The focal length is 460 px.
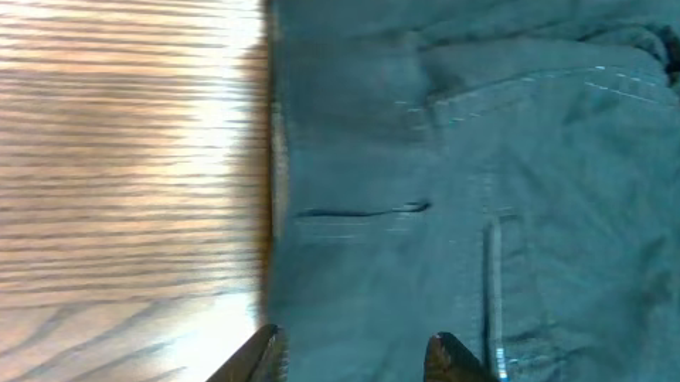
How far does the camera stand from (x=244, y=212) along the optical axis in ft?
0.635

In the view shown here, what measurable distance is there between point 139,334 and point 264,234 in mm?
66

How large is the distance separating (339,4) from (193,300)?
13.4 cm

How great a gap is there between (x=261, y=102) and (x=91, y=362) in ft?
0.416

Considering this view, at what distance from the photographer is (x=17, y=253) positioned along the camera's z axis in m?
0.177

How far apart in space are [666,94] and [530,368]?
154 millimetres

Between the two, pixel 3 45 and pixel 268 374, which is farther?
pixel 3 45

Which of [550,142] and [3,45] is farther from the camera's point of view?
[550,142]

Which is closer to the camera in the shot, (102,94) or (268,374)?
(268,374)

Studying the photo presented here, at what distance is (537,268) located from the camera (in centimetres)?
22.3

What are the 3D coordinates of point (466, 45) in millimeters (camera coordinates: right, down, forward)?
(52, -60, 186)

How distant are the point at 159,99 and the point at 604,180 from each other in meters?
0.211

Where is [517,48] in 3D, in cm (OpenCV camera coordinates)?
(7.6, -6.1, 19.1)

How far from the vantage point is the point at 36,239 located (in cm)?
17.8

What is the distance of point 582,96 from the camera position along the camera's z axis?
0.685 feet

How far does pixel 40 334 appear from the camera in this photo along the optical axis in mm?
185

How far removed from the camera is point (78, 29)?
0.547 feet

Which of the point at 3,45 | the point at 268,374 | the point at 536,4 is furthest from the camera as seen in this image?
the point at 536,4

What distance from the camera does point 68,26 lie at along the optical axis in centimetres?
16.6

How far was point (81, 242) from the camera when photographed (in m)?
0.182

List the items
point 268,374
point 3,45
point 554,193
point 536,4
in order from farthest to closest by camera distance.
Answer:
point 554,193, point 536,4, point 3,45, point 268,374

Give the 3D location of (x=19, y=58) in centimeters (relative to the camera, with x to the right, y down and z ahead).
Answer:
(-11.2, -4.6, 16.5)

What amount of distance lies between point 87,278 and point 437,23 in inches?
6.81
